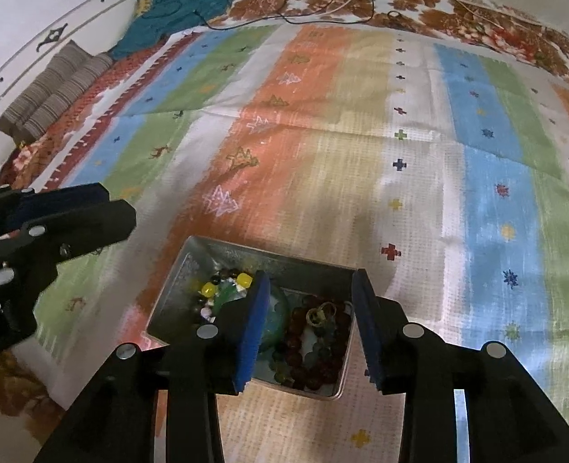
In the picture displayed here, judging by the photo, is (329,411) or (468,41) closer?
(329,411)

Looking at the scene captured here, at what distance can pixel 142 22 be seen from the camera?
63.7 centimetres

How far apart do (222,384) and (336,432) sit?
165 mm

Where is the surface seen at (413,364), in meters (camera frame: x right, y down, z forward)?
(0.035, 0.038, 0.066)

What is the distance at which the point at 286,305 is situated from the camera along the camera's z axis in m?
0.233

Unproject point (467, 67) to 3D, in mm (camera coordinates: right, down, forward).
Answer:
(372, -337, 412)

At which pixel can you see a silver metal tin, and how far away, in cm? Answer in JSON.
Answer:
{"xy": [180, 279], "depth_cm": 21.2}

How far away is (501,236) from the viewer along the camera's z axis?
0.240 m

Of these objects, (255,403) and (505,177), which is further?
(505,177)

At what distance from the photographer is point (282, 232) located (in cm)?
28.4

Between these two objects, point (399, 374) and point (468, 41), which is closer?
point (399, 374)

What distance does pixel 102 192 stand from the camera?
123mm

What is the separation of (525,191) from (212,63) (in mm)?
605

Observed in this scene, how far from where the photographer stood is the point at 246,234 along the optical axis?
11.31 inches

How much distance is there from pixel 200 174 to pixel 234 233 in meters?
0.100

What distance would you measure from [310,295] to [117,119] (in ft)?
1.637

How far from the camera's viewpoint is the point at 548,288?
19.8 centimetres

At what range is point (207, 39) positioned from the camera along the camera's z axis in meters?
0.587

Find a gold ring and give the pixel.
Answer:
(314,318)
